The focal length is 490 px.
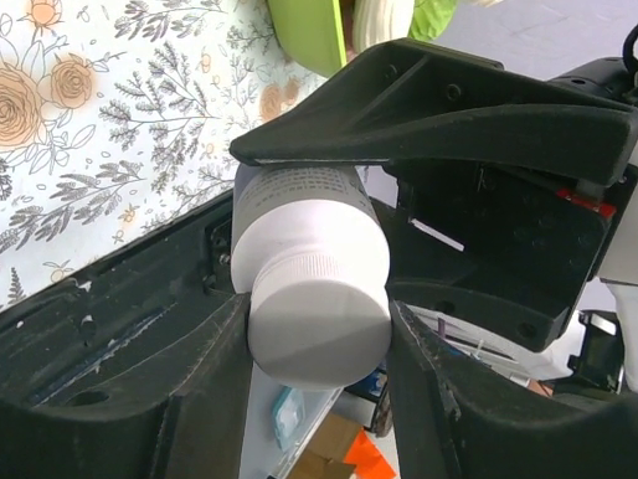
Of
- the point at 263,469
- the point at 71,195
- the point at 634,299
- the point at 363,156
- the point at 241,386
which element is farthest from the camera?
the point at 263,469

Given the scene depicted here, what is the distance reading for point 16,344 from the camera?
28.9cm

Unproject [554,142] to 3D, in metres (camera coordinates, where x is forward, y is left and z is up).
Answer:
(0.144, -0.070, 0.029)

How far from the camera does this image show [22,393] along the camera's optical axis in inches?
11.83

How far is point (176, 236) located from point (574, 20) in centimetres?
50.9

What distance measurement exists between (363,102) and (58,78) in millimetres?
184

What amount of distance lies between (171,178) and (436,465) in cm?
33.0

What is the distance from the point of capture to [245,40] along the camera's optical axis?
0.407 metres

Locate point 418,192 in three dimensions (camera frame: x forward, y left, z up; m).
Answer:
(0.223, -0.046, 0.021)

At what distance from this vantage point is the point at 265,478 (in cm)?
74.2

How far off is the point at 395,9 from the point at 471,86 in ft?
0.803

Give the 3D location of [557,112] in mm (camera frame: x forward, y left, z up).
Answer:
(140, -69, 37)

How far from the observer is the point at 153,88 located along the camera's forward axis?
33.1 centimetres

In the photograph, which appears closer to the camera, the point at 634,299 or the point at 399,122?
the point at 399,122

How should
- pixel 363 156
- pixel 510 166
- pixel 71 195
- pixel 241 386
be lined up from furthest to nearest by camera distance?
pixel 71 195 > pixel 510 166 > pixel 363 156 > pixel 241 386

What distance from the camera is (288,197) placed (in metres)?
0.147

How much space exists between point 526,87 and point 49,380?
0.325 meters

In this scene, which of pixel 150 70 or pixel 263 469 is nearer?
pixel 150 70

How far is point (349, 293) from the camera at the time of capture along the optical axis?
0.122m

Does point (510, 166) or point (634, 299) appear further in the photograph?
point (634, 299)

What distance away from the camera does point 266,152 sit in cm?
15.8

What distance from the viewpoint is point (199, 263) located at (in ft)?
1.427

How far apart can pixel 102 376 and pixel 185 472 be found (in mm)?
317
